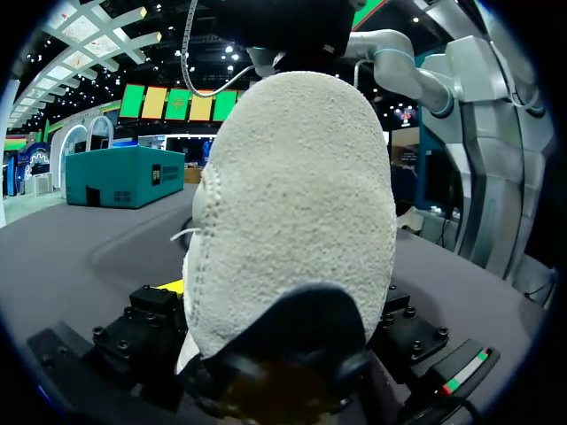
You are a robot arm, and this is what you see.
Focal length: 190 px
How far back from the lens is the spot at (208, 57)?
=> 383cm
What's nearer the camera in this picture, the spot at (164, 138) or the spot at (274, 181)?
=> The spot at (274, 181)
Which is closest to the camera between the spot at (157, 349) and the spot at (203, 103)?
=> The spot at (157, 349)
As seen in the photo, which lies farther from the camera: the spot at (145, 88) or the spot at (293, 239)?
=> The spot at (145, 88)
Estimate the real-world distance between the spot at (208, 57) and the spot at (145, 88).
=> 208cm
